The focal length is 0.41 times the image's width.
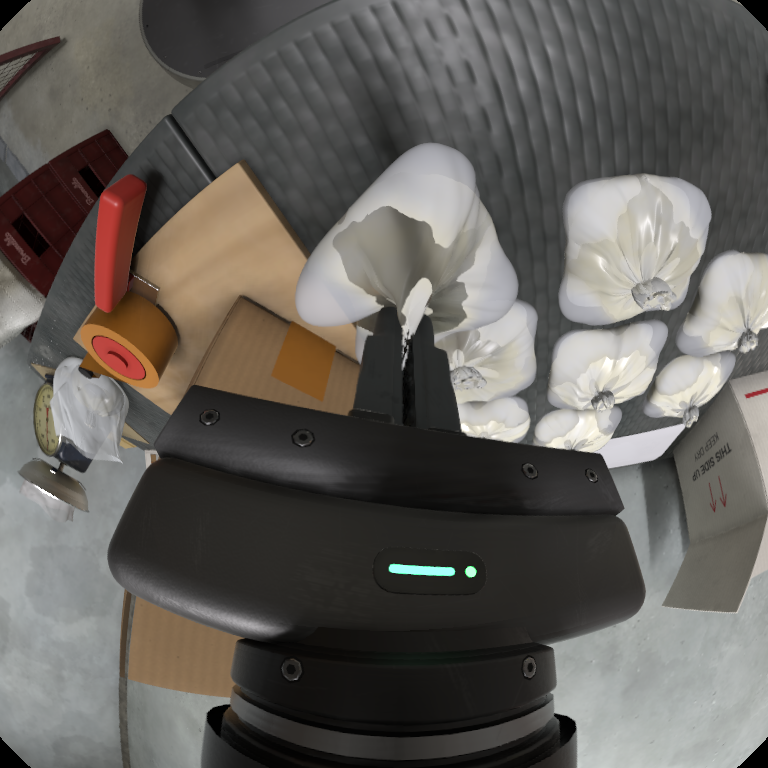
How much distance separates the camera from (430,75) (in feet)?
0.35

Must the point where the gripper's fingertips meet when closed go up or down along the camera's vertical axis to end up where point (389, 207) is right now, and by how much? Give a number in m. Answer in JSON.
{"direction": "up", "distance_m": 0.036}

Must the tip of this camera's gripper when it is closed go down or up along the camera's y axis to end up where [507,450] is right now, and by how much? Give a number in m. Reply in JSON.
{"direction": "down", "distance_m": 0.043}

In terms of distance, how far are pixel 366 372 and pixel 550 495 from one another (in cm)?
6.5

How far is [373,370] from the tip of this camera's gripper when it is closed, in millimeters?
54

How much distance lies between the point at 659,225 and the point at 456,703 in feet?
0.76

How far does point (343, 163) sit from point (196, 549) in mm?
198

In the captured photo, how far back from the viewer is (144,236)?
0.644ft

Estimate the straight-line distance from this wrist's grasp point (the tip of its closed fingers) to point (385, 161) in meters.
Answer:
0.10

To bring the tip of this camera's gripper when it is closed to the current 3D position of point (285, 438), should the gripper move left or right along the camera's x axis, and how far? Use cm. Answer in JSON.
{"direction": "left", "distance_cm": 2.8}

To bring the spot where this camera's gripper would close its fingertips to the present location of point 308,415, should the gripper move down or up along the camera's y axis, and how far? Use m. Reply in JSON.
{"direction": "down", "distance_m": 0.034}

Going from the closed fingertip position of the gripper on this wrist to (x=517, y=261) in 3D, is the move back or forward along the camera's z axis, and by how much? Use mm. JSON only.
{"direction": "forward", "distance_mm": 51}

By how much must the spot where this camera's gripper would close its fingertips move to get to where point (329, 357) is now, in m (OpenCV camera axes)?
(-0.057, 0.004, 0.125)

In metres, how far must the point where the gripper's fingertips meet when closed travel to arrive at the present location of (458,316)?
0.03

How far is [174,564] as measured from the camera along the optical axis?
3.5 centimetres

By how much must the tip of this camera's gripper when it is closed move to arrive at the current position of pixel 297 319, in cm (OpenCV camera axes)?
(-8.3, -2.8, 11.1)

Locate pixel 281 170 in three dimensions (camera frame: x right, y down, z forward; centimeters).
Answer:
(-6.5, -13.6, 16.0)

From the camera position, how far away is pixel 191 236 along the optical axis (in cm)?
19.1

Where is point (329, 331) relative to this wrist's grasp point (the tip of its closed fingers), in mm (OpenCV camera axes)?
(-56, -19, 120)

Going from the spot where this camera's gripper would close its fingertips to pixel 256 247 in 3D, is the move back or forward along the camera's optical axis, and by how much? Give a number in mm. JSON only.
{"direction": "forward", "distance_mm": 51}
